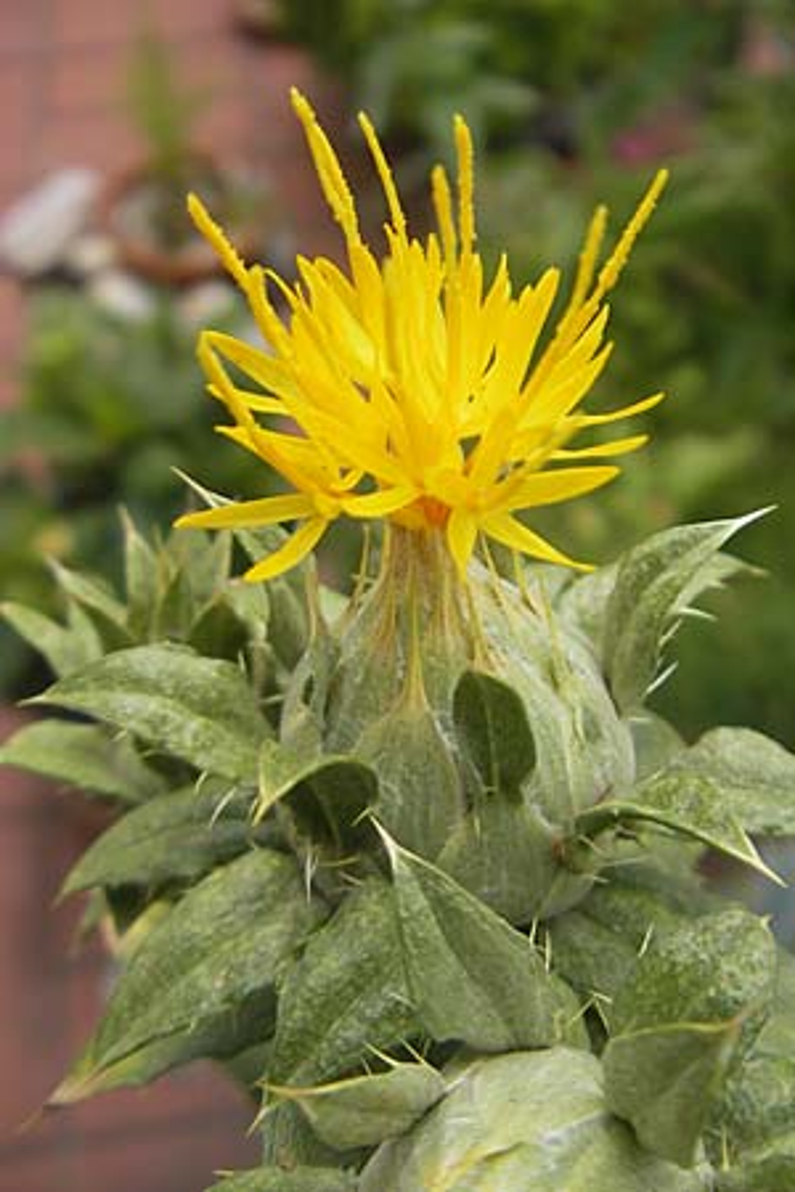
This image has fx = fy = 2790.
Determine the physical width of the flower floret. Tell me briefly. Close to 2.8 centimetres.
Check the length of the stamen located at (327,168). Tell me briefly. I make the stamen located at (327,168) about 1.0 centimetres.
